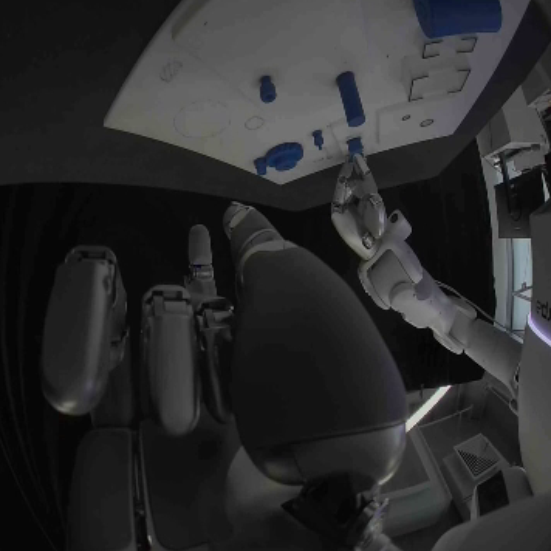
<question>Which is further off, pixel (76, 150) or pixel (427, 211)? Tell me briefly.</question>
<answer>Pixel (427, 211) is further.</answer>
<question>Pixel (149, 144) and pixel (226, 44): which one is nearer to the camera? Tell me briefly.</question>
<answer>Pixel (226, 44) is nearer the lens.</answer>
<question>Say which is more distant from the camera: pixel (389, 141) or pixel (154, 126). Tell me briefly.</question>
<answer>Pixel (389, 141), by depth.</answer>
<question>Looking at this photo, what's the depth of pixel (150, 127), in cm? No need to be exact. Tell me briefly.</question>
<answer>About 17 cm.</answer>
